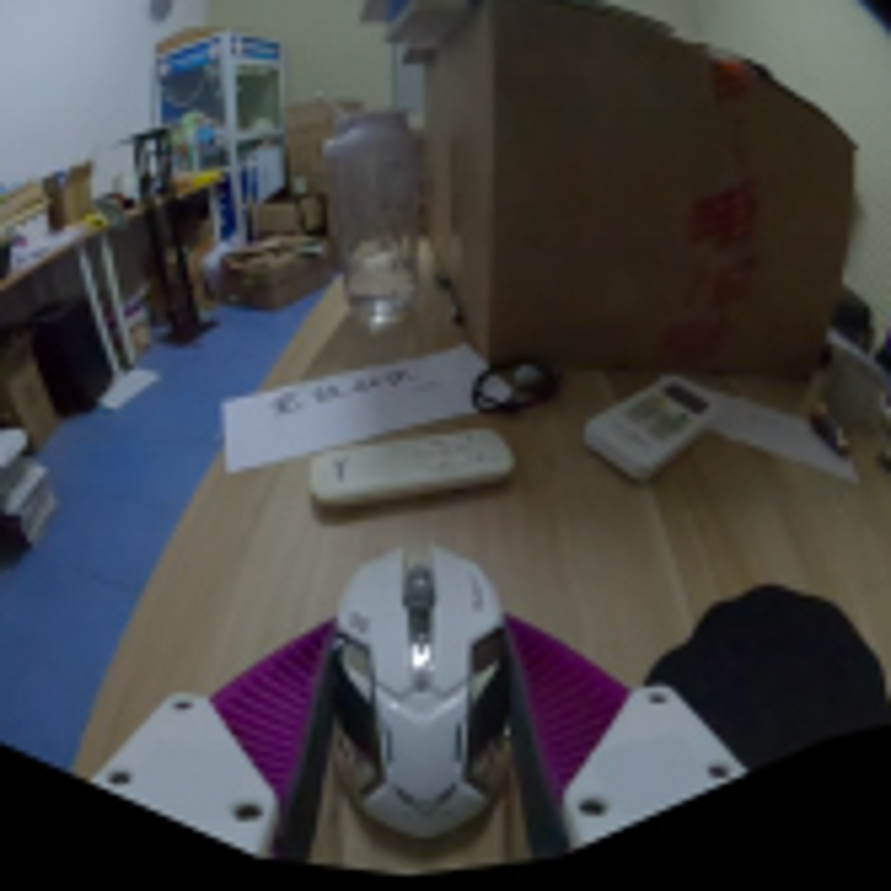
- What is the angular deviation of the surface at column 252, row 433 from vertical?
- About 89 degrees
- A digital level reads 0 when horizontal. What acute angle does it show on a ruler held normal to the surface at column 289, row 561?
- About 90 degrees
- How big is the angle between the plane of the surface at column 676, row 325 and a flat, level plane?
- About 89 degrees
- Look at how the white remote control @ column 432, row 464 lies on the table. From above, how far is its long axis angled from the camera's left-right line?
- About 13 degrees
